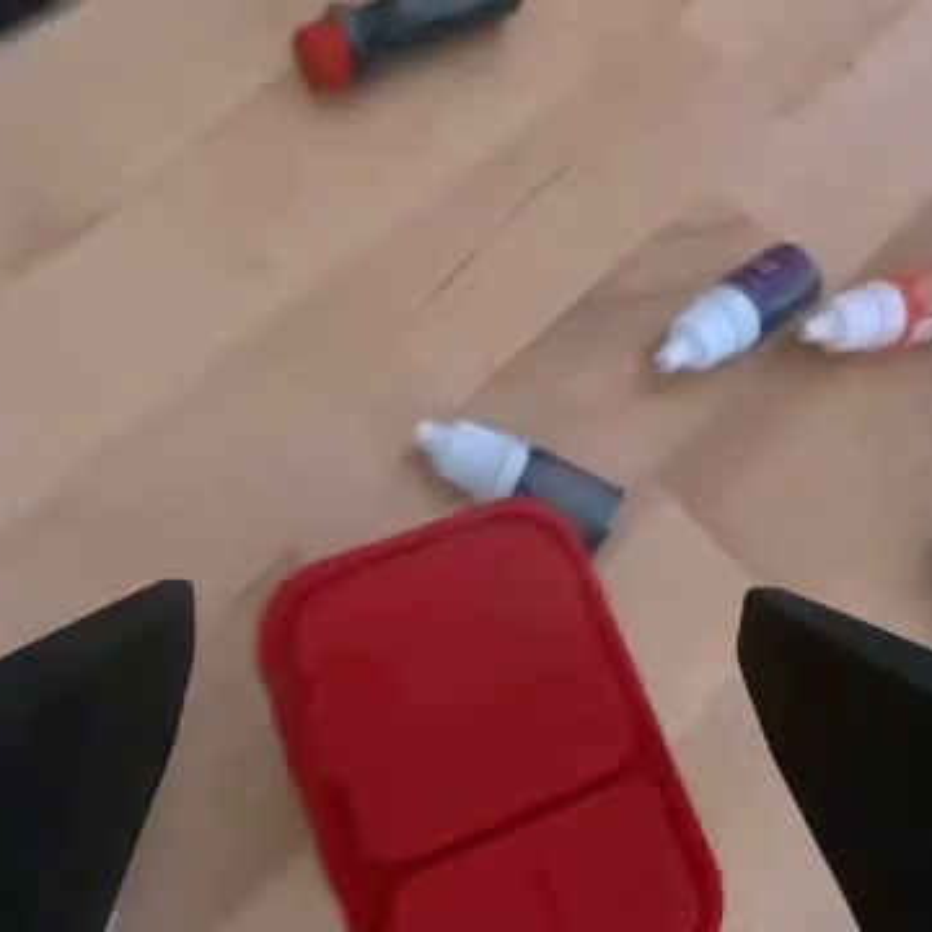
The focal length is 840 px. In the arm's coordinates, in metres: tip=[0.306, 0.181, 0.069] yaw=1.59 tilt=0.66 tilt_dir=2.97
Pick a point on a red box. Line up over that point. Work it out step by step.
Red box: pixel (482, 718)
Going straight down, the gripper lands at: (483, 615)
Error right in the image ≈ 0.000 m
Error up in the image ≈ -0.013 m
Image right, in the arm's axes = (cos(yaw), sin(yaw)) = (cos(1.59), sin(1.59)) = (-0.019, 1.000)
Image up, in the arm's axes = (-sin(yaw), cos(yaw)) = (-1.000, -0.019)
Move = error right × image right + error up × image up = 0.000 × (-0.019, 1.000) + (-0.013) × (-1.000, -0.019) = (0.013, 0.000) m
New position = tip + move = (0.306, 0.181) + (0.013, 0.000) = (0.319, 0.181) m
Distance to move = √(0.013² + 0.000²) = 0.013 m
Already lined up (within 0.02 m)? 0.013 < 0.02, so yes
